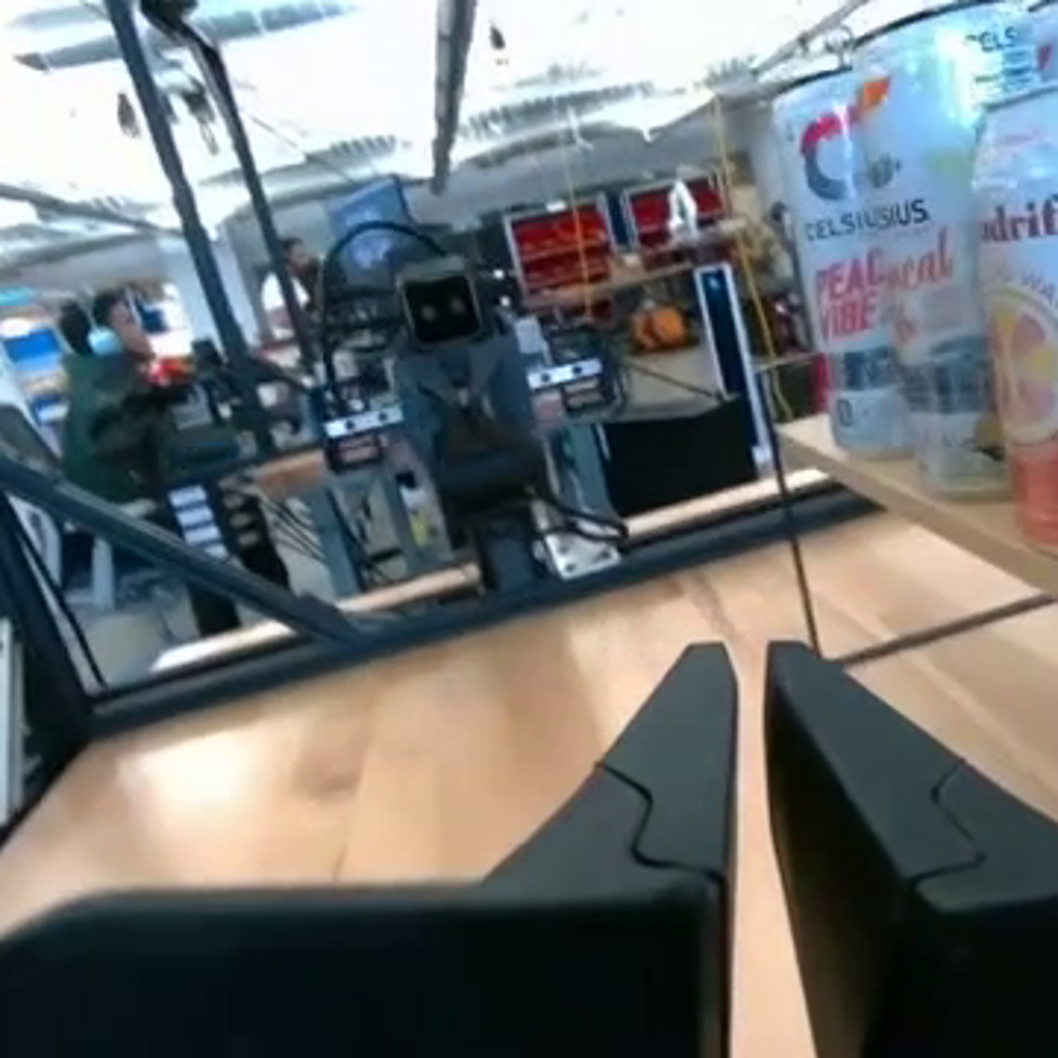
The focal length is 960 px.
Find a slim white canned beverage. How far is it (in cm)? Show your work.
Pixel: (812, 113)
Endpoints: (813, 80), (877, 456)
Span in pixels = sqrt((877 - 813)^2 + (456 - 80)^2) = 381 px
Real span ≈ 15.2 cm
Depth = focal length * real span / span in pixels = 960 * 15.2 / 381 = 38.3 cm
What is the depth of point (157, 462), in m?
1.98
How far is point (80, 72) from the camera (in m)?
3.87
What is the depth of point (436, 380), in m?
0.56
